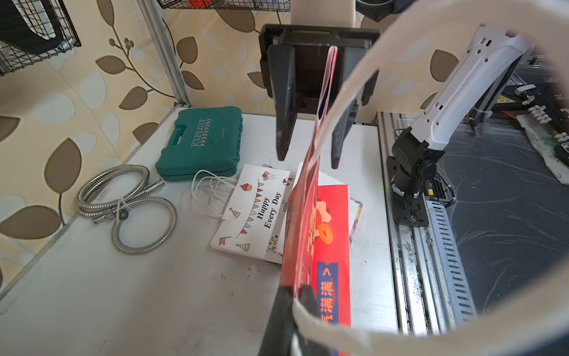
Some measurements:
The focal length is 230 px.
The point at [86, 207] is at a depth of 0.533 meters.
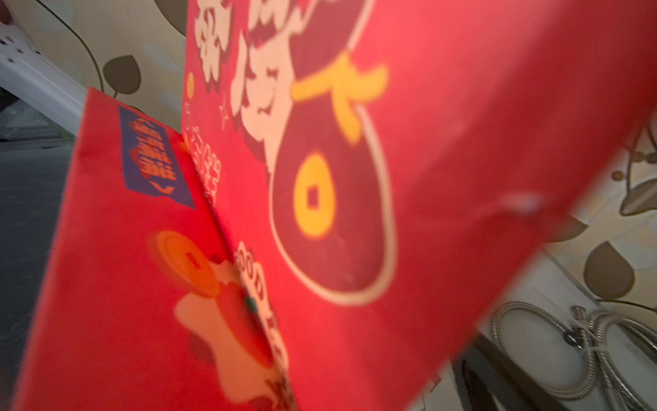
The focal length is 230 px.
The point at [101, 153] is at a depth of 0.100 meters.
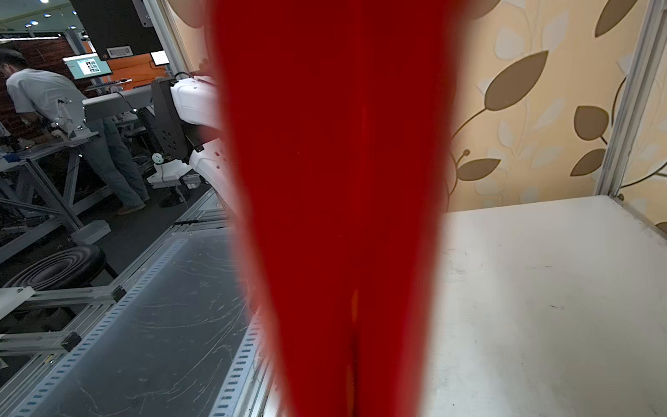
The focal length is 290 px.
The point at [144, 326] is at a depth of 0.646 meters.
